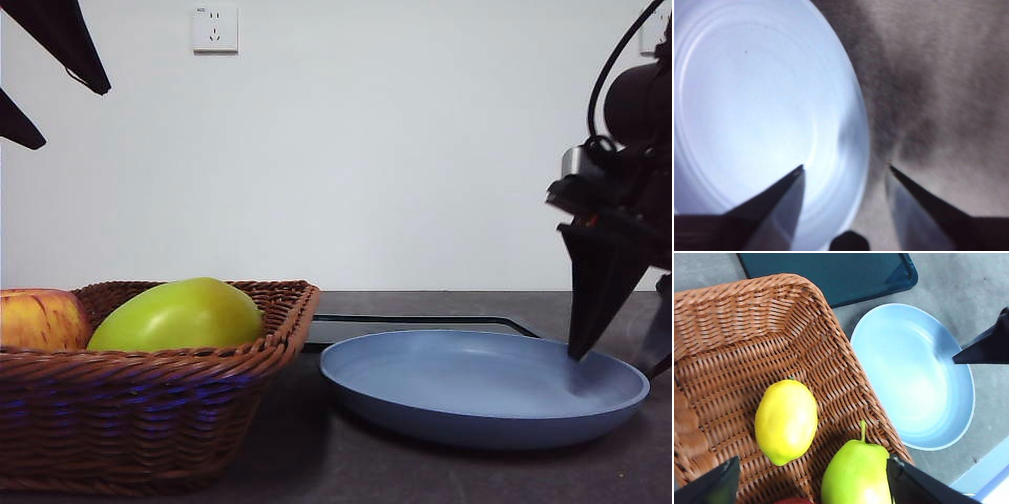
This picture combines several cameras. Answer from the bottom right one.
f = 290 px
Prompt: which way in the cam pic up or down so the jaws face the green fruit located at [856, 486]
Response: down

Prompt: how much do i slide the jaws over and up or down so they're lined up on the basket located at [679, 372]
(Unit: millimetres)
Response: 131 left, 1 up

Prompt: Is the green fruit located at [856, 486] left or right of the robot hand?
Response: right

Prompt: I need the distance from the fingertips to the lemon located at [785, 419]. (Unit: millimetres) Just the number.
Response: 123

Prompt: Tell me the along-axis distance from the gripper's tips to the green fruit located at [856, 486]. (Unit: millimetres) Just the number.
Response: 93

